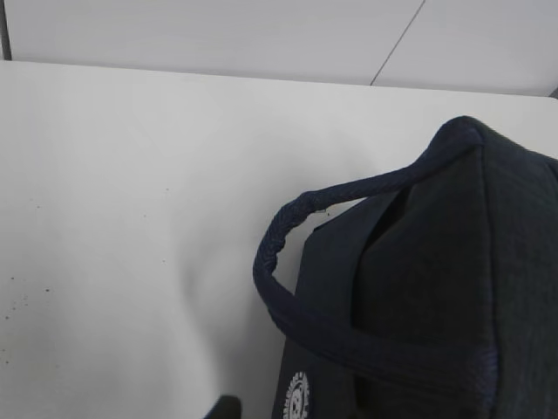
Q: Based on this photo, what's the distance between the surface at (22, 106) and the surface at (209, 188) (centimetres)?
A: 15.3 centimetres
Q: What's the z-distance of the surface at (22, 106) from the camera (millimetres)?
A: 329 millimetres
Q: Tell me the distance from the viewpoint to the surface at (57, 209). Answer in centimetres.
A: 30.6 centimetres
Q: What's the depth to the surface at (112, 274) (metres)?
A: 0.300 metres
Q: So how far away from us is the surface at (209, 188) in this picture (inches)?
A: 13.9 inches
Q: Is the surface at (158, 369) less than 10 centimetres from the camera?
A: No
